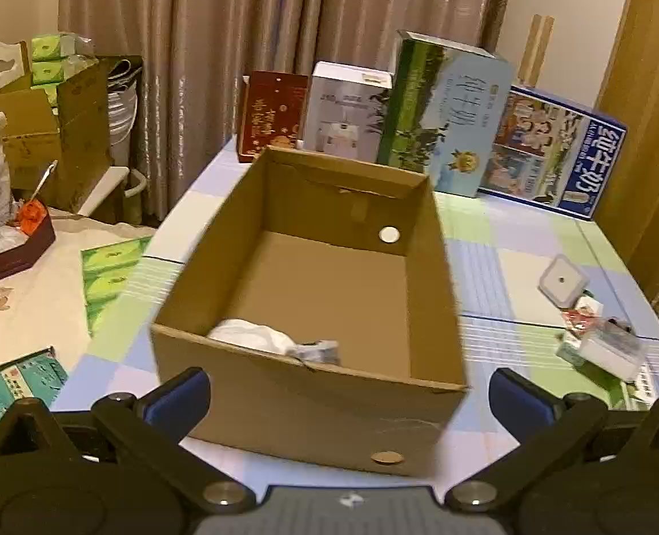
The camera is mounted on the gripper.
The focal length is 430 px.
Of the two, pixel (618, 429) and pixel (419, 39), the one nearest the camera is pixel (618, 429).
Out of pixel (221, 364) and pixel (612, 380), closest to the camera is pixel (221, 364).
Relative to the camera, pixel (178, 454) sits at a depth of 7 centimeters.
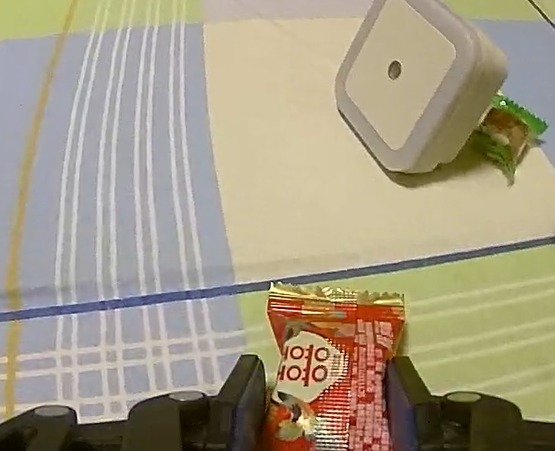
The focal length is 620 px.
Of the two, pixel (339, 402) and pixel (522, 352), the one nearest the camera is pixel (339, 402).
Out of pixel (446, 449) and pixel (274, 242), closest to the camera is pixel (446, 449).
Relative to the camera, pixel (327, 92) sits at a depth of 28 centimeters.
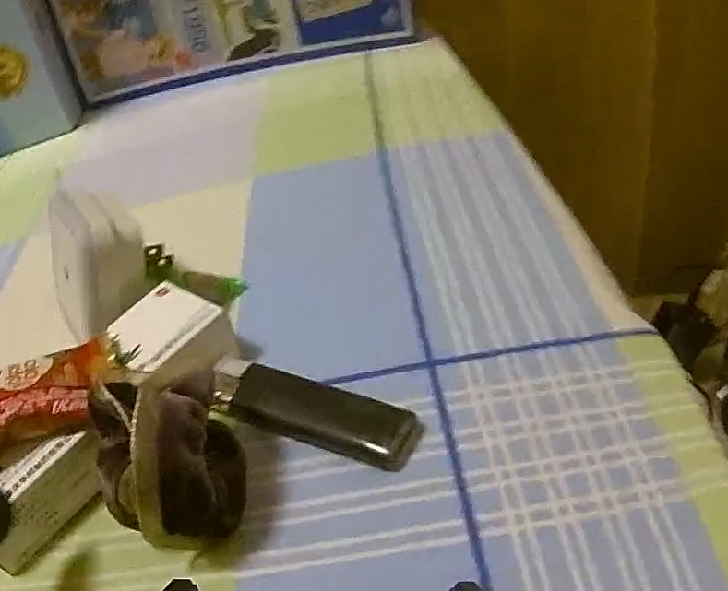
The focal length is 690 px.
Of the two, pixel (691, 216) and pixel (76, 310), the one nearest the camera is pixel (76, 310).
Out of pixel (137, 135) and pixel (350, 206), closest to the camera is pixel (350, 206).
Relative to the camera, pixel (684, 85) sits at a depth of 71 centimeters.
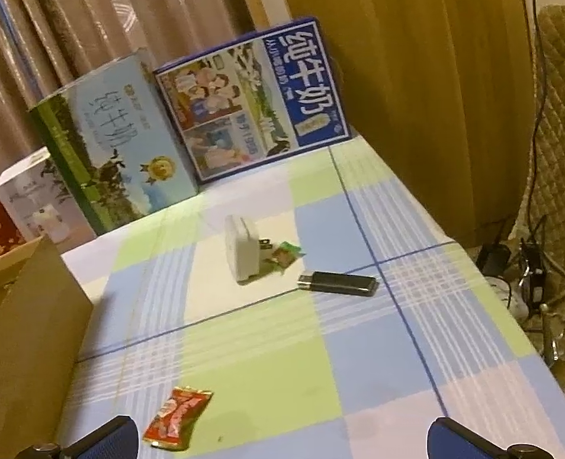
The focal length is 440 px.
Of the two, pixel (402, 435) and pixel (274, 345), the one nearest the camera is pixel (402, 435).
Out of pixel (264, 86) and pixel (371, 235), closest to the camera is pixel (371, 235).
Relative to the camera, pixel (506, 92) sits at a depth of 89 centimeters.
